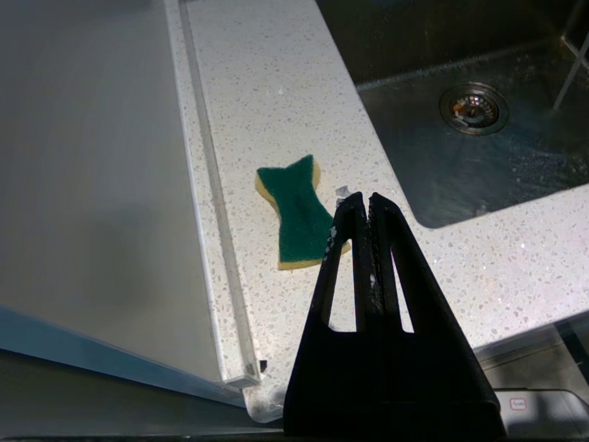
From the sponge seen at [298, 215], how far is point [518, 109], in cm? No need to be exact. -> About 53 cm.
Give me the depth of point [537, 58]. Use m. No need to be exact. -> About 0.73 m.
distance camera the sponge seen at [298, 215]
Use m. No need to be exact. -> About 0.37 m.
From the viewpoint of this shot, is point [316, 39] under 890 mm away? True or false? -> True.
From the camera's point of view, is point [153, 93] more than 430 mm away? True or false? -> False.
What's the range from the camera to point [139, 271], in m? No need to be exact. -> About 0.22 m.
